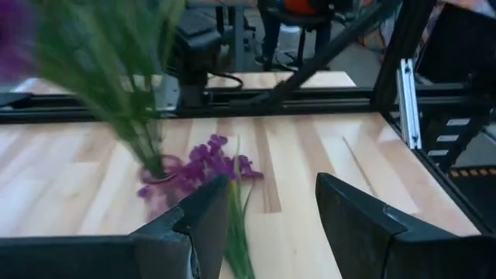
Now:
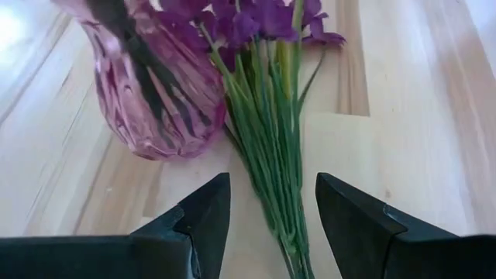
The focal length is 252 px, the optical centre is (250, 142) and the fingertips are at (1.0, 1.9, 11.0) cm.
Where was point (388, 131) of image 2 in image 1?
[291, 219]
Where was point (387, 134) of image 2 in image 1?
[291, 221]
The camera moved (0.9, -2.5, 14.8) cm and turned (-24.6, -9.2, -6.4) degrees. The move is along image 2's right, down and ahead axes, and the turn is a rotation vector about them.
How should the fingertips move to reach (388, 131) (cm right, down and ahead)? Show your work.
Match in image 1: (291, 219)
Lens distortion: small
With the camera's turn undone = (291, 219) rotated by (24.6, 9.2, 6.4) degrees = (329, 115)
Shift in x = 329 − 388 = -59 px
Pixels from centre = 329 − 250 = 79 px
Depth = (focal length × move right − pixels from centre × move ahead) / shift = (252 × 0.9 − 79 × 14.8) / (-59) = (226.8 − 1169.2) / (-59) = -942.4 / (-59) = 16.0 cm
Right of the camera = (x − centre x) × depth / focal length = (388 − 250) × 16.0 / 252 = 8.8 cm
Down from the camera = (y − centre y) × depth / focal length = (131 − 142) × 16.0 / 252 = -0.7 cm
From the fingertips = (right, down, depth) − fingertips = (8.8, -0.7, 16.0) − (1.0, 1.9, 11.0) = (7.8, -2.6, 5.0) cm
Between the fingers? no
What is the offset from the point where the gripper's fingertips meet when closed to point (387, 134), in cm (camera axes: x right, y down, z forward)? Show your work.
Match in image 1: (291, 221)
Lens distortion: small
With the camera's turn undone = (291, 221) rotated by (24.6, 9.2, 6.4) degrees = (329, 117)
Shift in x = 329 − 387 = -58 px
Pixels from centre = 329 − 250 = 79 px
Depth = (focal length × move right − pixels from centre × move ahead) / shift = (252 × 0.9 − 79 × 14.8) / (-58) = (226.8 − 1169.2) / (-58) = -942.4 / (-58) = 16.2 cm
Right of the camera = (x − centre x) × depth / focal length = (387 − 250) × 16.2 / 252 = 8.8 cm
Down from the camera = (y − centre y) × depth / focal length = (134 − 142) × 16.2 / 252 = -0.5 cm
From the fingertips = (right, down, depth) − fingertips = (8.8, -0.5, 16.2) − (1.0, 1.9, 11.0) = (7.8, -2.4, 5.2) cm
Between the fingers? no
